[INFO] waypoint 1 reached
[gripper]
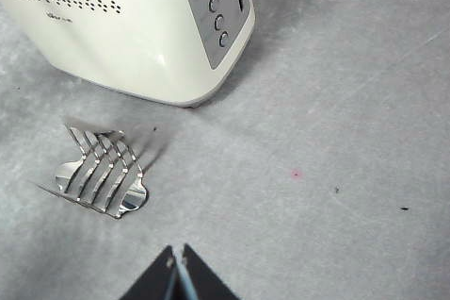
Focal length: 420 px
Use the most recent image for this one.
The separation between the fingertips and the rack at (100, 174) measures 13in.
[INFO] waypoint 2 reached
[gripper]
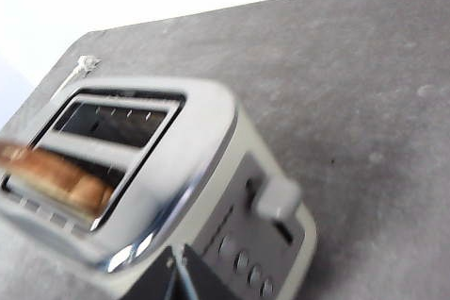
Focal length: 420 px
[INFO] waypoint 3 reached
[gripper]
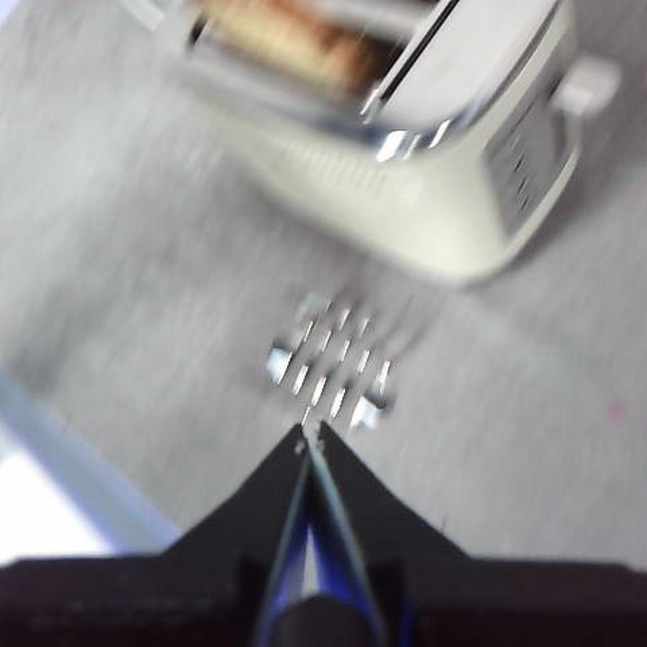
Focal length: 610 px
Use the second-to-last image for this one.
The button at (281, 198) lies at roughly 10in from the camera.
